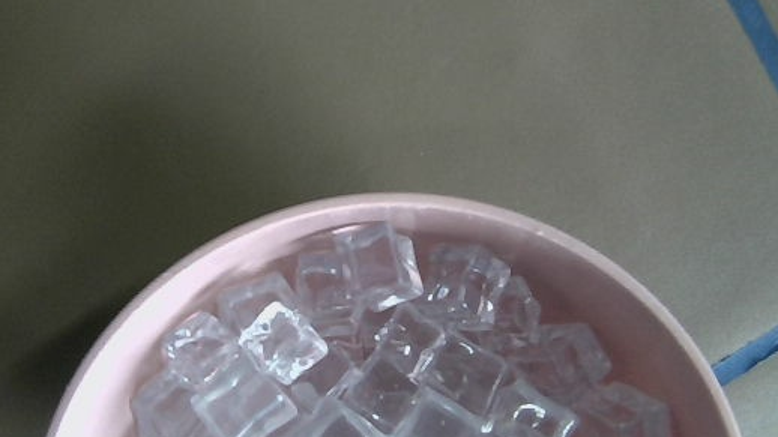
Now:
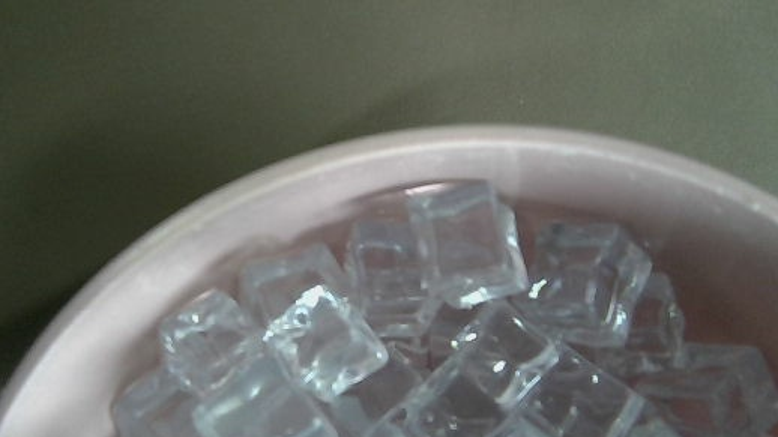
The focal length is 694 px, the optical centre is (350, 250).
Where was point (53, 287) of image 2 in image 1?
[68, 320]
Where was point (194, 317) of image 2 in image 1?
[187, 332]
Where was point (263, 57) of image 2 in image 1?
[223, 133]
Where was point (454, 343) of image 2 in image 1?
[377, 337]
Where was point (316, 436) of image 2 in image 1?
[280, 408]
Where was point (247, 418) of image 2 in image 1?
[230, 402]
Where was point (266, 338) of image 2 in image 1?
[240, 342]
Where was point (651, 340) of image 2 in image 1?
[512, 324]
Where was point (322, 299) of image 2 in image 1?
[279, 312]
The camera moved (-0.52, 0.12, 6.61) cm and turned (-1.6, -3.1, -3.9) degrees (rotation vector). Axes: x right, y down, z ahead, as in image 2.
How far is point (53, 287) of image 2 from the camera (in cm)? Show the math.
Same point in image 1: (68, 320)
Lens distortion: small
Without the rotation = (68, 320) rotated by (1.6, 3.1, 3.9) degrees = (108, 282)
Shift in x = 108 - 53 = 55 px
Pixels from centre = 108 - 350 = -242 px
Depth = (focal length · move right - pixels from centre · move ahead) / shift = (694 · (-0.52) - (-242) · 6.61) / 55 = (-360.88 - (-1599.62)) / 55 = 1238.74 / 55 = 22.5 cm
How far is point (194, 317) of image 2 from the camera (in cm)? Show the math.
Same point in image 1: (187, 332)
Lens distortion: small
Without the rotation = (187, 332) rotated by (1.6, 3.1, 3.9) degrees = (222, 302)
Shift in x = 222 - 194 = 28 px
Pixels from centre = 222 - 350 = -128 px
Depth = (focal length · move right - pixels from centre · move ahead) / shift = (694 · (-0.52) - (-128) · 6.61) / 28 = (-360.88 - (-846.08)) / 28 = 485.2 / 28 = 17.3 cm
